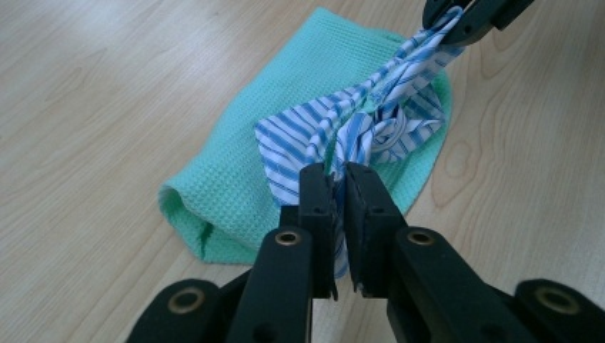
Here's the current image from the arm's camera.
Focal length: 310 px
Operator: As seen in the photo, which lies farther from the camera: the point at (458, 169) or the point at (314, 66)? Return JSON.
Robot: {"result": "point at (314, 66)"}
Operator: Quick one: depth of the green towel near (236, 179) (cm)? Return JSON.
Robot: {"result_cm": 15.1}
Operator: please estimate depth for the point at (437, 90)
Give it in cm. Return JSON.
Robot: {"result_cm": 18.8}
